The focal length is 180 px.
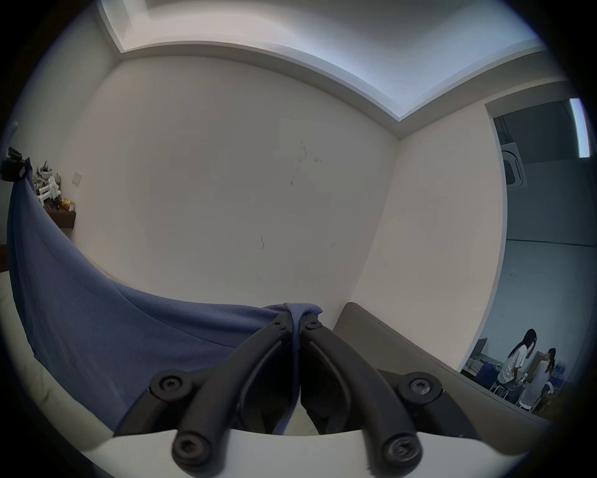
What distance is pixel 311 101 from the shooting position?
3.334 feet

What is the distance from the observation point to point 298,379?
0.280 ft

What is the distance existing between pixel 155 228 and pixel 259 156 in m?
0.777

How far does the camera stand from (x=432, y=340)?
496mm

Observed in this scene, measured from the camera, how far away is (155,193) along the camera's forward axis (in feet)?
2.713

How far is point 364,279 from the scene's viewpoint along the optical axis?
1.092 m

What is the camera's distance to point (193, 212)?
0.894m

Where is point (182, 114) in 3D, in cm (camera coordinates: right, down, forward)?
(-78.5, -83.9, 82.1)

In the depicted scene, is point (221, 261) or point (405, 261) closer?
point (405, 261)

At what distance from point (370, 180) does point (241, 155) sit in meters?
0.878

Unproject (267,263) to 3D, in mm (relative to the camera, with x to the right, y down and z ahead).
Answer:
(-178, 138, 1006)

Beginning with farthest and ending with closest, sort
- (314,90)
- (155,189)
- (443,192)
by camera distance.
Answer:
1. (314,90)
2. (155,189)
3. (443,192)

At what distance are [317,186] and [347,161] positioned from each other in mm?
299

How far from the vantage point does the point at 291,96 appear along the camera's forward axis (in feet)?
3.224

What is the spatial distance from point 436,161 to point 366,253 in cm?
77.2

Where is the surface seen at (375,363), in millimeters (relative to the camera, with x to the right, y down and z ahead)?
(354, 570, 633)

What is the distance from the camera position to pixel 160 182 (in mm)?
829

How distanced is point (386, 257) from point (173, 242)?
127.5 cm

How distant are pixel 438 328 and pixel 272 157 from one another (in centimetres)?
120.8

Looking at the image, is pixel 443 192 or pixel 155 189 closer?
pixel 443 192

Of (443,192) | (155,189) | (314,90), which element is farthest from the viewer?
(314,90)

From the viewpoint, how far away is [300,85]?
38.96 inches

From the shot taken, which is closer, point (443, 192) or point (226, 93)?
point (443, 192)
